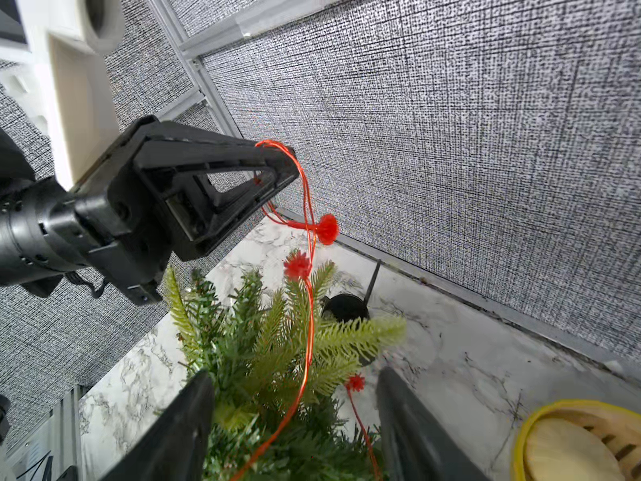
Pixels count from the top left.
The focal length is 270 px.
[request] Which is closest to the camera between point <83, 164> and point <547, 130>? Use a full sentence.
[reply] Checking point <83, 164> against point <547, 130>, the one with less depth is point <83, 164>.
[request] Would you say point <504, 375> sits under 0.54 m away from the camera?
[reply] Yes.
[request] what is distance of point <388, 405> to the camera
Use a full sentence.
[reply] The z-distance from the camera to point <388, 405> is 0.089 m.
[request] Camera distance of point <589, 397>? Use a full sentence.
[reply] Measured from the camera, point <589, 397> is 0.379 m away.
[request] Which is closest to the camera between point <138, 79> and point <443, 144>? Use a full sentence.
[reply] Of the two, point <138, 79> and point <443, 144>, the one nearest the camera is point <443, 144>.
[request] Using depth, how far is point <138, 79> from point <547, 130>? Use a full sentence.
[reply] Point <547, 130> lies at a distance from point <138, 79> of about 0.755 m.
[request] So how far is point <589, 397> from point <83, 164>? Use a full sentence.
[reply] The 3D distance between point <589, 397> and point <83, 164> comes to 0.556 m.
